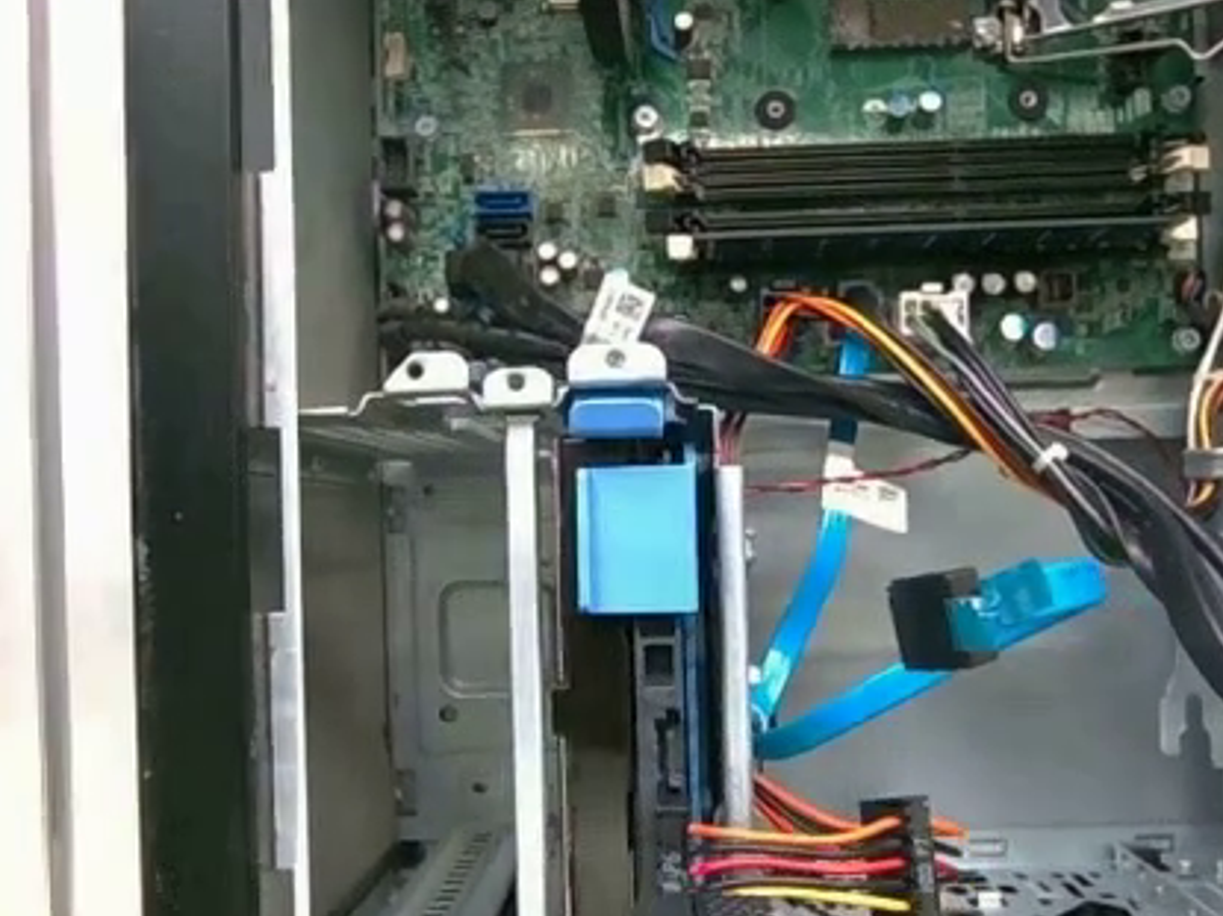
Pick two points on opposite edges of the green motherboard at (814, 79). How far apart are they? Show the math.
True size: about 24.1 cm
Edges: (378, 79), (1192, 79)
Size in the image = 1192 - 378 = 814 px
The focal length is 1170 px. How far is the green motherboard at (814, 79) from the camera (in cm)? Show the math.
Depth = focal length * true size / size in the image = 1170 * 24.1 / 814 = 34.6 cm
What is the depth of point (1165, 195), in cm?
32.8
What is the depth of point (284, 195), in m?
0.201
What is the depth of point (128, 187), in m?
0.196
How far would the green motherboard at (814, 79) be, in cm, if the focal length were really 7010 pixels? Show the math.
Depth = focal length * true size / size in the image = 7010 * 24.1 / 814 = 207.5 cm
